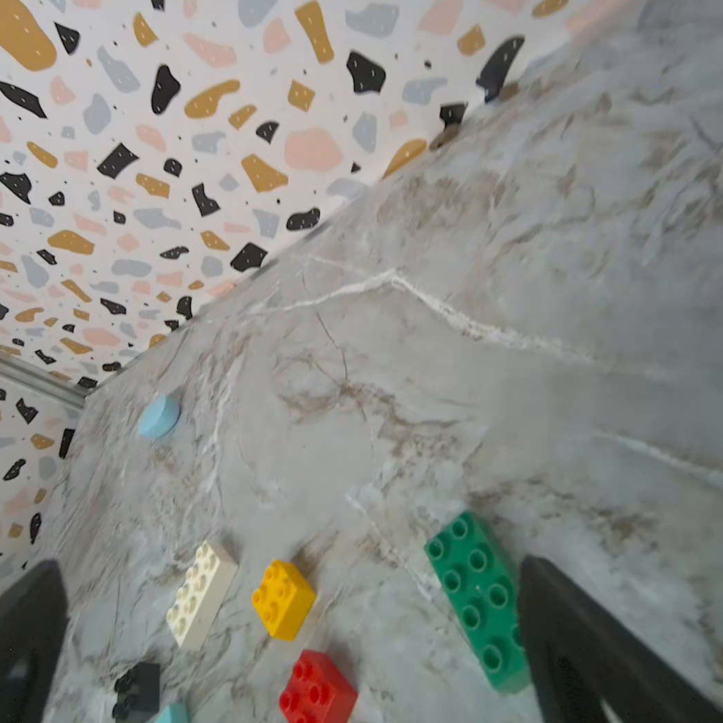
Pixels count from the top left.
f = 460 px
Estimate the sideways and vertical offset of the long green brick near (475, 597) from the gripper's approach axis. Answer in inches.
right: 3.3 inches, down: 4.6 inches
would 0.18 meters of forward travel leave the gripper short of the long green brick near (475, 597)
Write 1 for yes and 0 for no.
0
